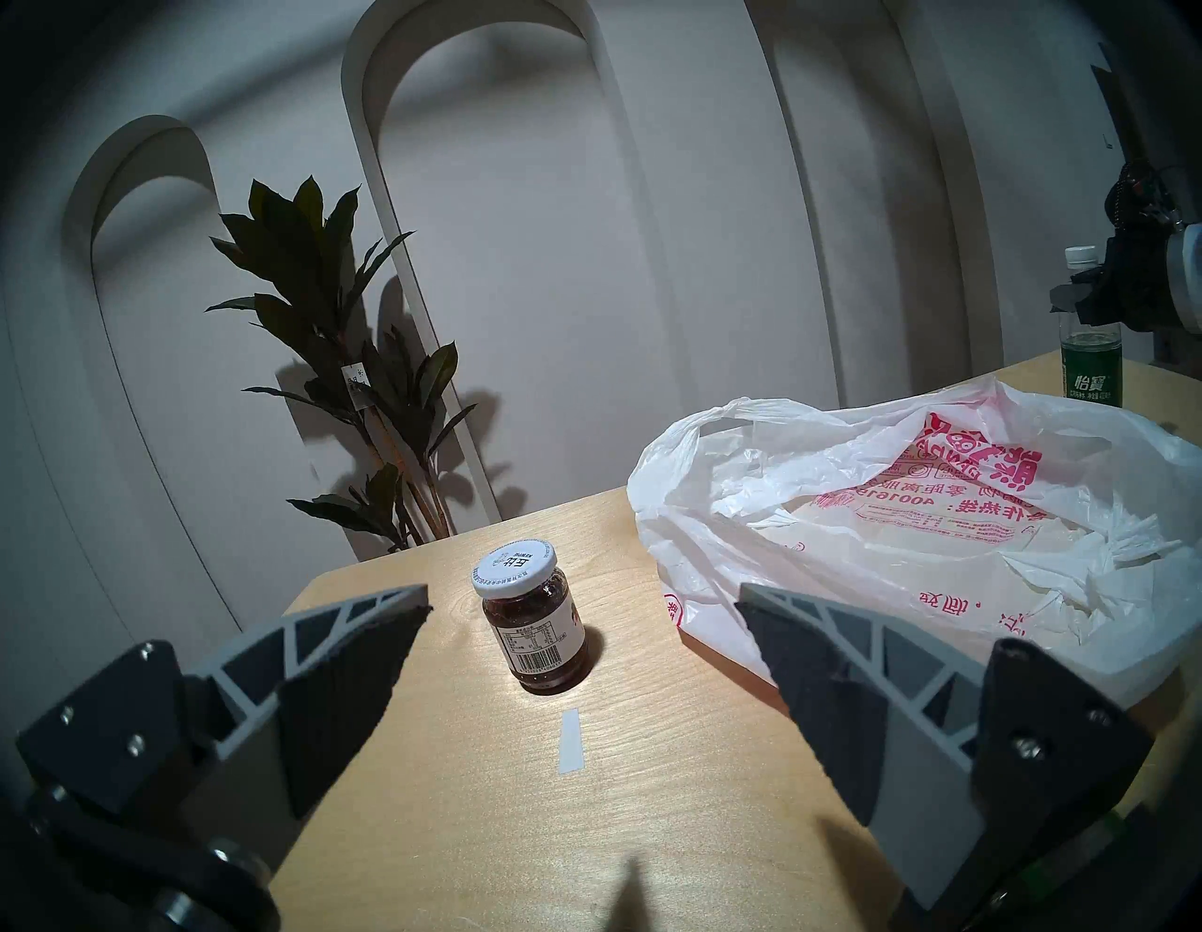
Between the claim that the small plant seen at (298, 250) is further left than the jar seen at (532, 616) and the claim that the jar seen at (532, 616) is further left than the small plant seen at (298, 250), which is correct, the second claim or the first claim?

the first claim

Which way would a fan aimed from the small plant seen at (298, 250) at the jar seen at (532, 616) push the air, left or right as seen by the camera?

right

